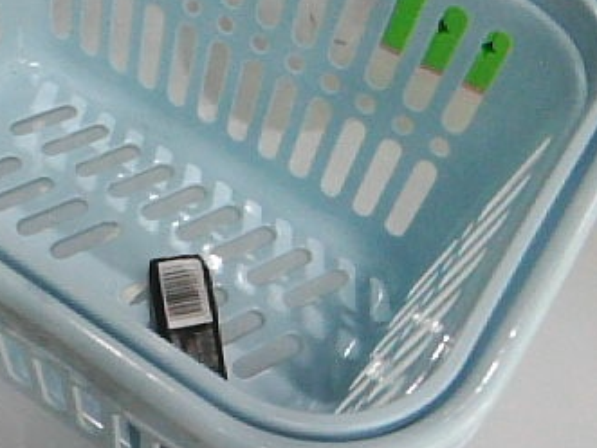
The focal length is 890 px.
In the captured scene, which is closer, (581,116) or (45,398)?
(581,116)

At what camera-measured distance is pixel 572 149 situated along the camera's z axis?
291 mm

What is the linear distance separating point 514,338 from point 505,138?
14.6 cm

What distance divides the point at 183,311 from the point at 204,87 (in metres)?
0.136

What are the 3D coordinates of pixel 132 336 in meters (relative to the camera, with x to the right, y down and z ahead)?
(-0.042, 0.029, 0.223)

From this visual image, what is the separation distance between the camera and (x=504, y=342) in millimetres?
244

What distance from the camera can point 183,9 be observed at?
42.8 cm

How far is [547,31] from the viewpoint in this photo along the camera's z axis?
34.5cm

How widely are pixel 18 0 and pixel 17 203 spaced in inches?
4.23

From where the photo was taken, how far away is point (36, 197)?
44.8 centimetres

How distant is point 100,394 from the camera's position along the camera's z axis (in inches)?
8.95

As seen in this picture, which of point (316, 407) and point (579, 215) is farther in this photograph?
point (316, 407)

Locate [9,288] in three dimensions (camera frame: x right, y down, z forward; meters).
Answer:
(-0.075, 0.016, 0.225)

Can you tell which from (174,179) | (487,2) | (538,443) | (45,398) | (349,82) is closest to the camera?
(487,2)

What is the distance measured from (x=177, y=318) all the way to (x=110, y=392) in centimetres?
14.3

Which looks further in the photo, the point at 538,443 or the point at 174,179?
the point at 174,179

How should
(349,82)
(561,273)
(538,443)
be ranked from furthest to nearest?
(538,443) → (349,82) → (561,273)

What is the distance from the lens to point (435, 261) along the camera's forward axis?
1.382 ft

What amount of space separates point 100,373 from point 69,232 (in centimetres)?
23.2

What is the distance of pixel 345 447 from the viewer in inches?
8.54

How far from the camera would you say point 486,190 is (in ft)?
1.254

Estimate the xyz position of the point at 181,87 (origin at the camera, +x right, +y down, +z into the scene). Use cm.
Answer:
(-6.1, -7.1, 46.2)

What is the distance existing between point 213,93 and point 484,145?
0.141 m
